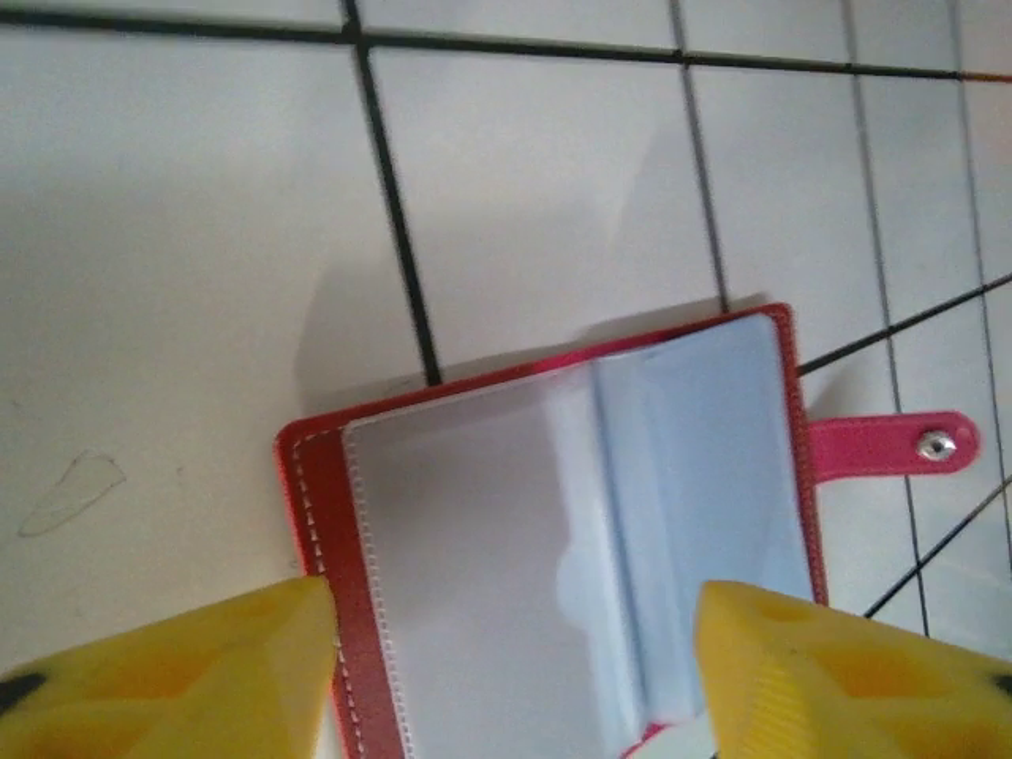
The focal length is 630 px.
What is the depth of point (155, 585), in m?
0.101
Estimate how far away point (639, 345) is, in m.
0.160
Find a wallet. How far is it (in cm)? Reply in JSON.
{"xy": [514, 530], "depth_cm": 13.1}
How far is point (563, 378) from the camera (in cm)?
13.9
